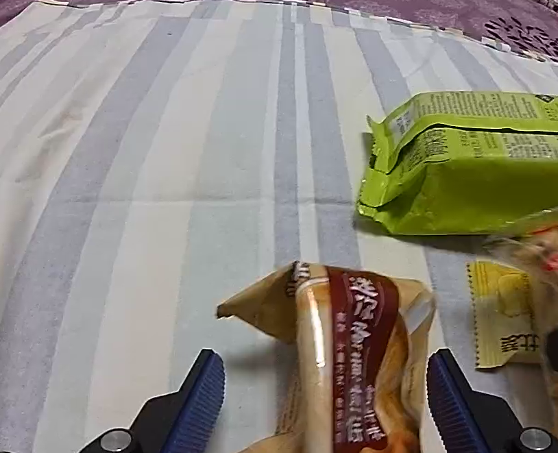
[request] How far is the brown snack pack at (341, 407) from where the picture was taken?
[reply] about 10.3 cm
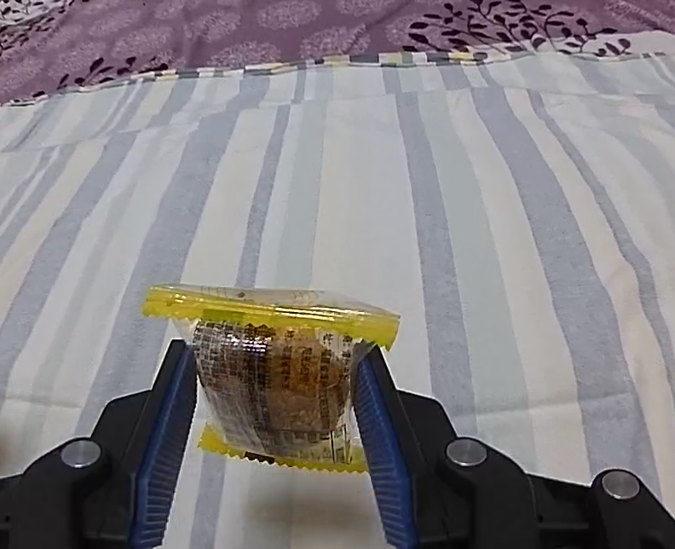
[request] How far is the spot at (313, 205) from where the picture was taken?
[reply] about 31.2 cm
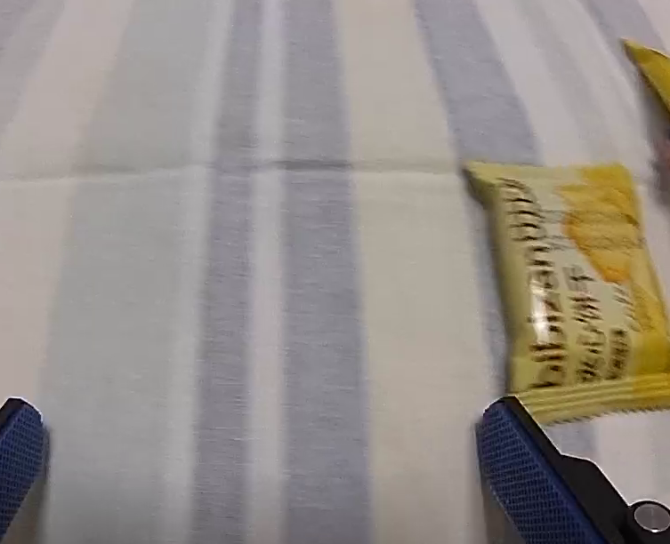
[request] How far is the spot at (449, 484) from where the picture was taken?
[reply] about 11.5 cm
